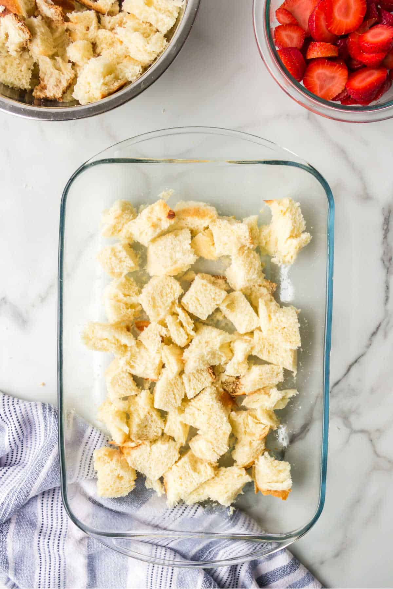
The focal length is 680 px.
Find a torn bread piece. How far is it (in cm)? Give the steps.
Location: (221, 486)
Endpoints: (185, 502), (249, 474)
Size in pixels = √((249 - 185)² + (502 - 474)²) = 70 px
True size ≈ 6.2 cm
Depth = focal length · true size / size in pixels = 680 · 6.2 / 70 = 60.2 cm
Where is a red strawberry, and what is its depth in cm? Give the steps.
Location: (325, 78)
Endpoints: (304, 77), (347, 79)
Size in pixels = √((347 - 304)² + (79 - 77)²) = 43 px
True size ≈ 3.6 cm
Depth = focal length · true size / size in pixels = 680 · 3.6 / 43 = 56.9 cm
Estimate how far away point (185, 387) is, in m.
0.597
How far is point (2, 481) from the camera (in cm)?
65.4
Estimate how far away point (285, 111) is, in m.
0.632
